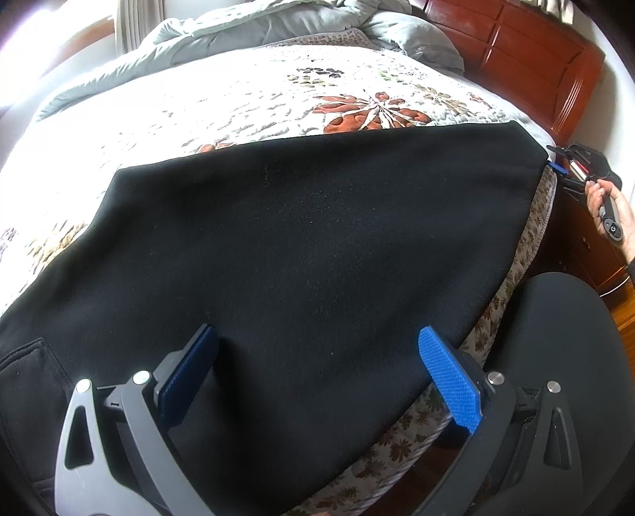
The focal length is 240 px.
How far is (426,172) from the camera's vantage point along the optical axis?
0.175m

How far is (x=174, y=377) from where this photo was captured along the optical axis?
66mm

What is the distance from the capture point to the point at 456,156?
0.638 ft

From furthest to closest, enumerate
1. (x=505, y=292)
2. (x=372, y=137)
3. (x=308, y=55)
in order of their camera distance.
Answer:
1. (x=308, y=55)
2. (x=372, y=137)
3. (x=505, y=292)

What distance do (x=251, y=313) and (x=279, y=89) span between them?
0.307m

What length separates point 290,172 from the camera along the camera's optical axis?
156mm

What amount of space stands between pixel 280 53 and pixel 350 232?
0.609 m

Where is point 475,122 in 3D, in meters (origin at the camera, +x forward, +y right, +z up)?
(0.301, 0.264, 0.236)

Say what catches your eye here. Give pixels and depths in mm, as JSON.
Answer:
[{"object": "floral quilt", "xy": [246, 103], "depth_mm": 241}]

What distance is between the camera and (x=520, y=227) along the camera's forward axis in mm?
154

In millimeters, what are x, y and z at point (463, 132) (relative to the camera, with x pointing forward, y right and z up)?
(224, 171, 153)

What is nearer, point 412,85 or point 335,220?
point 335,220

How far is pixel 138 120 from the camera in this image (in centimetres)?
23.6

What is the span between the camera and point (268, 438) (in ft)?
0.270

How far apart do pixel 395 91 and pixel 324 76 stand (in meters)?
0.121

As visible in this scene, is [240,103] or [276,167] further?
[240,103]

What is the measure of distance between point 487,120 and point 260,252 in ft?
1.590

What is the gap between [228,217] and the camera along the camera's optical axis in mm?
136
